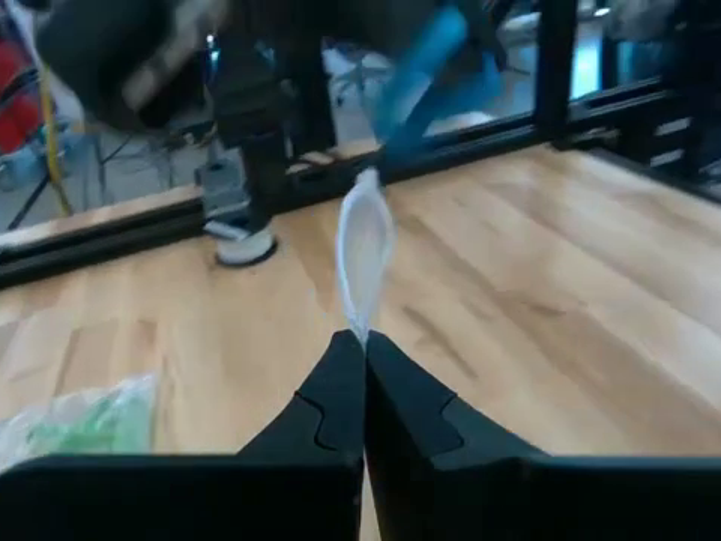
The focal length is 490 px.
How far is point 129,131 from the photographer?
157 mm

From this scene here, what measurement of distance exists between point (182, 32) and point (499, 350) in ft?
0.894

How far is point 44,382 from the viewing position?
0.365 metres

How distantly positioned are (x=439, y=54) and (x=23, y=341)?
44.5cm

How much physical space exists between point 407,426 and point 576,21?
2.085 ft

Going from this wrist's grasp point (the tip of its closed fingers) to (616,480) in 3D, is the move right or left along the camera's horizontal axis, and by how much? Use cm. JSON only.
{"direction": "right", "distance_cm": 1.7}

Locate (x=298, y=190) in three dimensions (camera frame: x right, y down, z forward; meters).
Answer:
(-0.074, -0.094, 0.567)

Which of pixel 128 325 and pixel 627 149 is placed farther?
pixel 627 149

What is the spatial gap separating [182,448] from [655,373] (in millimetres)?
294

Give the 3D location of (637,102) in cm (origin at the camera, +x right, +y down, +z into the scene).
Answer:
(35.5, -21.6, 65.7)

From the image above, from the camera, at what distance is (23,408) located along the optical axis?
0.343 metres

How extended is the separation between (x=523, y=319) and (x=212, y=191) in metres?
0.402

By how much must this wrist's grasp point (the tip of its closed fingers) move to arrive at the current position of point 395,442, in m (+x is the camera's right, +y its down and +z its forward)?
(0.005, 0.005, -0.039)

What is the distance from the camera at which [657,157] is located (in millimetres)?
693

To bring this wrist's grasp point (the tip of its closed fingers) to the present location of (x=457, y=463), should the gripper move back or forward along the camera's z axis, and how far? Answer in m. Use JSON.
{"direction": "back", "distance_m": 0.055}

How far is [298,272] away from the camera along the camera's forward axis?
1.493 ft

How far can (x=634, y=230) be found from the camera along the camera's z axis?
44.2 centimetres

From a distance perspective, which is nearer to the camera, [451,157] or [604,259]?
[604,259]

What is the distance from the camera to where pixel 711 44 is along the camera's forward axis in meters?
0.656

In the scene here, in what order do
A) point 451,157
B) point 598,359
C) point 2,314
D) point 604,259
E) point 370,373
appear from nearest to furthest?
point 370,373 → point 598,359 → point 604,259 → point 2,314 → point 451,157

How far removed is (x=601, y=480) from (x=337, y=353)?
60 millimetres

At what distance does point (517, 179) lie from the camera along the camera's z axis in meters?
0.560

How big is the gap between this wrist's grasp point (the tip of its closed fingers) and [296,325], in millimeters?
285

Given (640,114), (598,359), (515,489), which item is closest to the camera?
(515,489)

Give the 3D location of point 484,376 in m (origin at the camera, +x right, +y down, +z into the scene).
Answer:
(0.079, 0.068, 0.320)

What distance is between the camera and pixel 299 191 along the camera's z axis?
56.6cm
